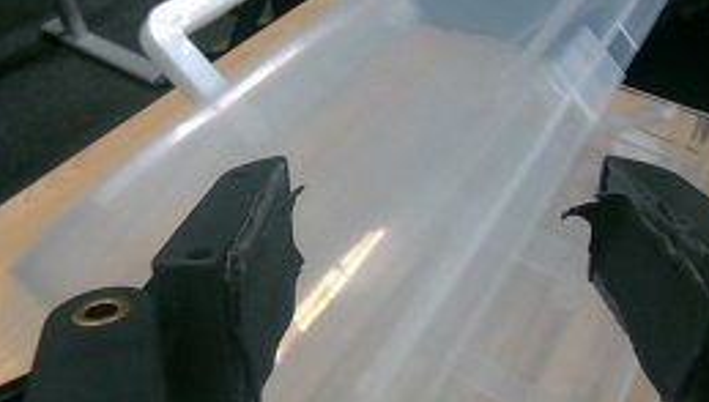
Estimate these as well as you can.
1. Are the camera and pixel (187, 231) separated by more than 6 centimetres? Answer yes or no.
Yes
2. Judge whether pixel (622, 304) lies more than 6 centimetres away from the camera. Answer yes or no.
Yes
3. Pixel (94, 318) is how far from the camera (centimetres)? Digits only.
7.7
